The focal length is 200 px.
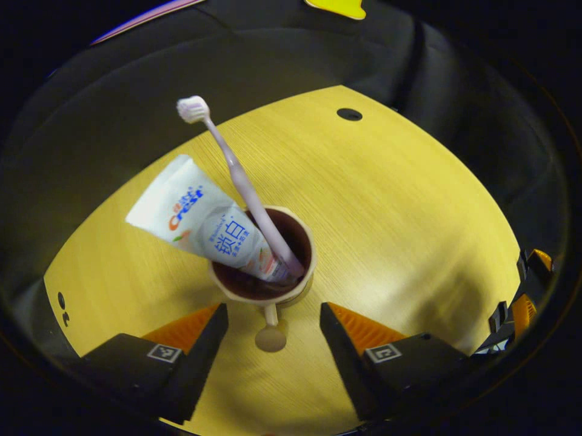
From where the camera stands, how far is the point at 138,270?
0.704 feet

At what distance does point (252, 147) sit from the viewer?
308 millimetres

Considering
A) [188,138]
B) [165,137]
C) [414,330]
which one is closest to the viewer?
[414,330]

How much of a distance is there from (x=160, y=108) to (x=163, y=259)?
25.4 cm

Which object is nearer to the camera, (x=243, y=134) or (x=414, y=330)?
(x=414, y=330)

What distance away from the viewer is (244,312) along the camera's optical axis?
202 mm

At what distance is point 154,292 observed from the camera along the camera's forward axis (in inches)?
8.00

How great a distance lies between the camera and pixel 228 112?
303 millimetres

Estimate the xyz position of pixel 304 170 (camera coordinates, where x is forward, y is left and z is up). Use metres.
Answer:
(0.287, -0.021, 0.082)

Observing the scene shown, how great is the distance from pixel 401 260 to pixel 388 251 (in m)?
0.025

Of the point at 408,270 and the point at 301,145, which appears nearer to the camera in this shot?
the point at 408,270

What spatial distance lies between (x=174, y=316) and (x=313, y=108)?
0.498m

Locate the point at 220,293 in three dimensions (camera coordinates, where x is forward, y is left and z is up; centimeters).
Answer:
(21.1, 8.5, -10.6)

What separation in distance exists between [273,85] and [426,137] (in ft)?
1.228

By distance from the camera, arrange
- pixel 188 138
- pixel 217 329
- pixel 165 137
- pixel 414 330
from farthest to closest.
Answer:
pixel 188 138 → pixel 165 137 → pixel 414 330 → pixel 217 329

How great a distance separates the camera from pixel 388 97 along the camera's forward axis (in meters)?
0.452

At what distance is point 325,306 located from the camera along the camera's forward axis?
5.27 inches

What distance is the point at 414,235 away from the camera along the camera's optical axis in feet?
0.797

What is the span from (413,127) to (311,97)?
0.265 m

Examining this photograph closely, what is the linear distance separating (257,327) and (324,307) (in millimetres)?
112

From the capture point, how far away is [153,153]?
263 mm

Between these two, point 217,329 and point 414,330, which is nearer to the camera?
point 217,329

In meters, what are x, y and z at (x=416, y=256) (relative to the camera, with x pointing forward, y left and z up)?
(0.228, -0.179, -0.059)
